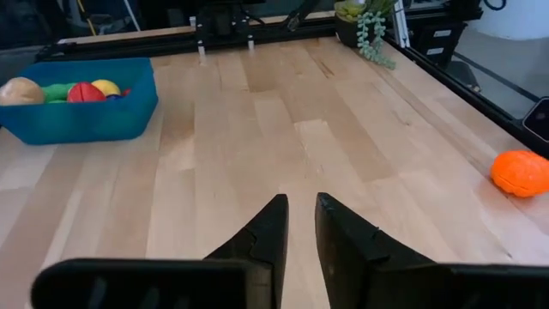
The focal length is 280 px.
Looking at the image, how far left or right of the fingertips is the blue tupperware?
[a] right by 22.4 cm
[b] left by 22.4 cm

b

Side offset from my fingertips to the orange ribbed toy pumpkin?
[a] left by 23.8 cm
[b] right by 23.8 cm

b

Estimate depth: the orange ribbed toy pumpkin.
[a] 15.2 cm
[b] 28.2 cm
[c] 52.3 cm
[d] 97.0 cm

b

